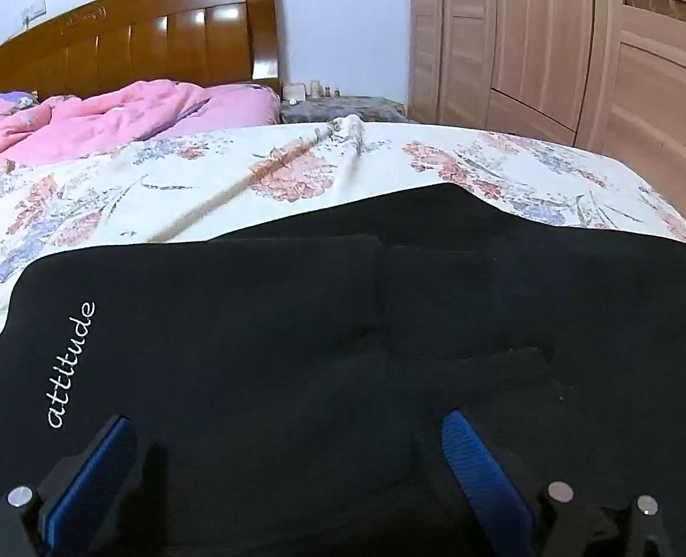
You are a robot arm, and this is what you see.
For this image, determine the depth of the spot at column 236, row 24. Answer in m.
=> 1.267 metres
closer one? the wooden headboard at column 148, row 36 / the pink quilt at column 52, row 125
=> The pink quilt
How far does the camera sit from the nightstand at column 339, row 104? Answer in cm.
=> 147.6 centimetres
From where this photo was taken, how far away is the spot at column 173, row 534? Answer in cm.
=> 8.4 centimetres
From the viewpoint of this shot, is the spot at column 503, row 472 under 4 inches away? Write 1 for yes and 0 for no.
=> 1
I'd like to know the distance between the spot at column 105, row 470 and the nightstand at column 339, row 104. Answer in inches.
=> 63.7 inches
